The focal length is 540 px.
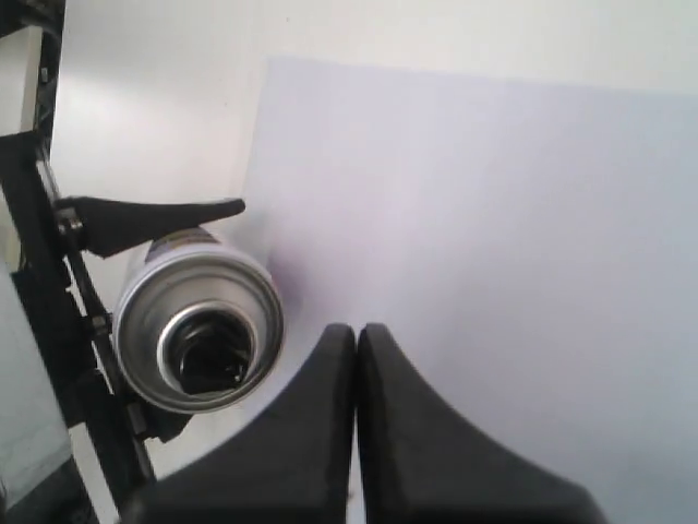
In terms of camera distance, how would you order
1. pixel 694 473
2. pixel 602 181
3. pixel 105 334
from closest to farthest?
pixel 694 473 < pixel 602 181 < pixel 105 334

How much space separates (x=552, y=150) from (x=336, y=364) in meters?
0.12

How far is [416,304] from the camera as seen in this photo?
22.1cm

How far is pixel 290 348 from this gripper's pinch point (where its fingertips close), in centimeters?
17.4

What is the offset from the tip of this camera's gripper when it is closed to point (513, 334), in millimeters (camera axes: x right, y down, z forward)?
(56, -1, 67)

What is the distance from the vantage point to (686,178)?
148mm

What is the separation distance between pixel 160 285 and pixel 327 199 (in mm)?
93

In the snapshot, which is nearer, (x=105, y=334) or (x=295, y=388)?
(x=295, y=388)

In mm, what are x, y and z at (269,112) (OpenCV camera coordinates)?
(-46, -74, 316)

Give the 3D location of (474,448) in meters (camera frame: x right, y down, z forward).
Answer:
(0.016, 0.026, 0.069)

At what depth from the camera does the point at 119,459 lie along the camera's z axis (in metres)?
0.25

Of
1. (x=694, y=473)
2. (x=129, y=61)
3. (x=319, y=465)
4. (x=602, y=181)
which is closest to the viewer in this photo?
(x=319, y=465)

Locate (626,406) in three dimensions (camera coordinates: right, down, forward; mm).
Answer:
(81, 49, 158)

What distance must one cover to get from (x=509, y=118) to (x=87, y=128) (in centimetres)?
56.4

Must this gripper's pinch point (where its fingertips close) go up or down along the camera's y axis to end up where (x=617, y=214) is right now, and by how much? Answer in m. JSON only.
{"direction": "up", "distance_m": 0.041}

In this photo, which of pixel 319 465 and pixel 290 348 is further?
pixel 290 348

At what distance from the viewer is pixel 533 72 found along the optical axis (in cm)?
18.5

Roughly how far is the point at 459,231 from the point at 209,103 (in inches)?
9.52

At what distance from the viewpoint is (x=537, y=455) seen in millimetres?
179

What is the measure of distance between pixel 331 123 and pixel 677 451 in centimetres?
19.6

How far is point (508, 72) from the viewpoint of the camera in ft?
0.63

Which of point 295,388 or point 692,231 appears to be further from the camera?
point 692,231

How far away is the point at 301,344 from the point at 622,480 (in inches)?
6.38

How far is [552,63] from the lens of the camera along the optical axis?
7.09 inches

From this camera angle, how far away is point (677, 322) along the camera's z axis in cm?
14.9

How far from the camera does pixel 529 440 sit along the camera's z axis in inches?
7.12

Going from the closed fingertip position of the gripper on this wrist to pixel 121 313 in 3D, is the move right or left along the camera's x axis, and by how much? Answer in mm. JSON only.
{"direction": "left", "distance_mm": 90}
